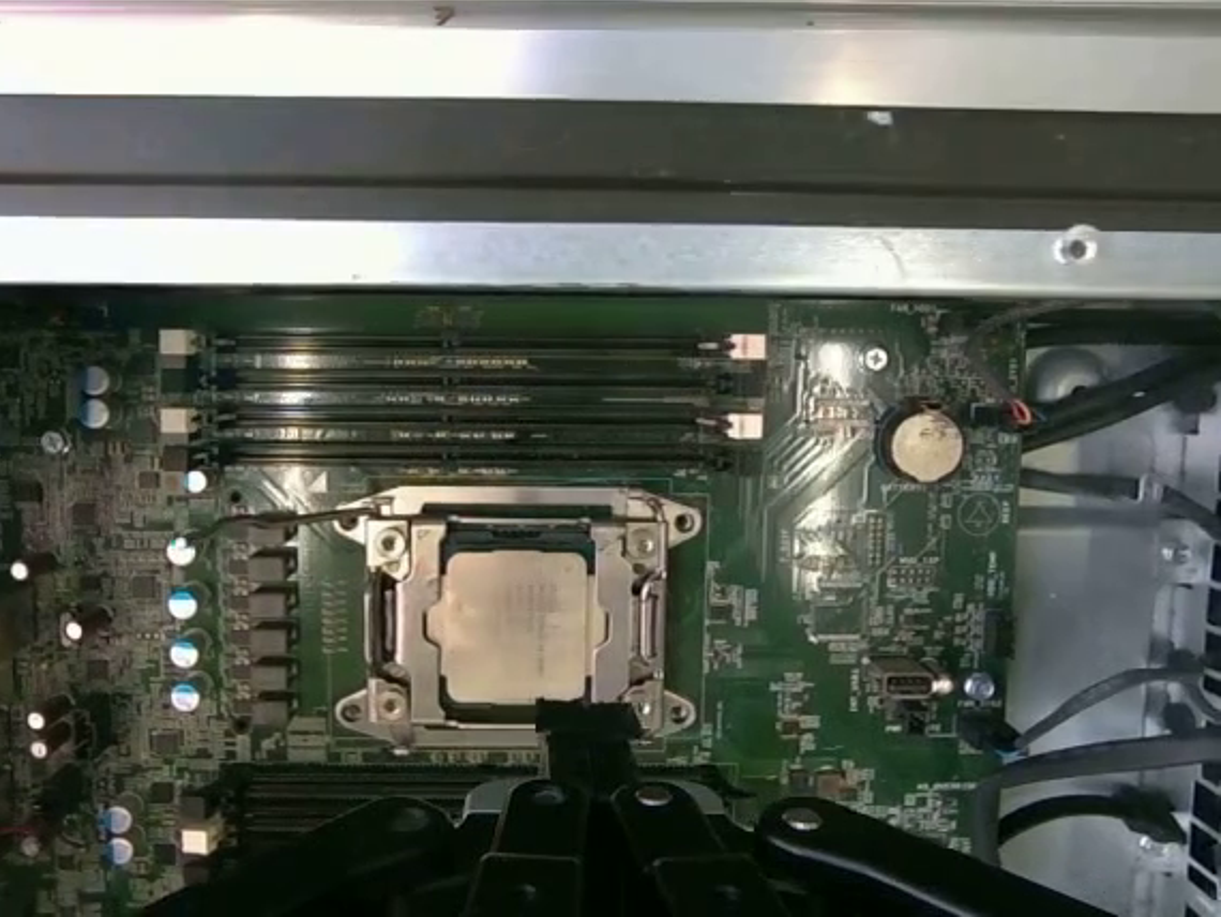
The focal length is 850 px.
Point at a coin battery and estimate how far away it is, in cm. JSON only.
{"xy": [920, 444], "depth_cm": 23.6}
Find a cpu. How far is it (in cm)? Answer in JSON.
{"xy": [517, 628], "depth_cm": 23.6}
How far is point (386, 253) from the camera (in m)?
0.087
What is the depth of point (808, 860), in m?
0.104
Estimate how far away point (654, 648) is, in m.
0.238
